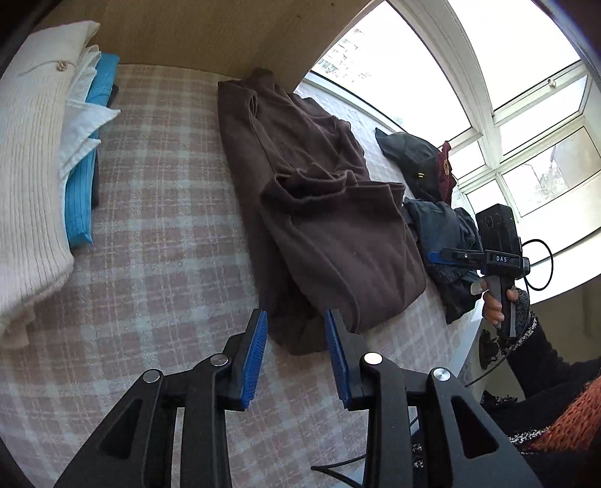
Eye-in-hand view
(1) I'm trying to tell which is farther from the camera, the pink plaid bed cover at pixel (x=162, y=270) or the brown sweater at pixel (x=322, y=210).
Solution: brown sweater
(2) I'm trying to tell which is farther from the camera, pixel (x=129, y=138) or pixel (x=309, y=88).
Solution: pixel (x=309, y=88)
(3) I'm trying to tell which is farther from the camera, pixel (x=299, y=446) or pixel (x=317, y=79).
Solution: pixel (x=317, y=79)
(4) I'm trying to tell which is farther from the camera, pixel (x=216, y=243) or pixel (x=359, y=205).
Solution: pixel (x=359, y=205)
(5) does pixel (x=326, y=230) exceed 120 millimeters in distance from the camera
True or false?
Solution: True.
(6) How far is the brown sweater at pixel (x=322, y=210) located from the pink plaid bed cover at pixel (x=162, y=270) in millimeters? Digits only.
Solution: 156
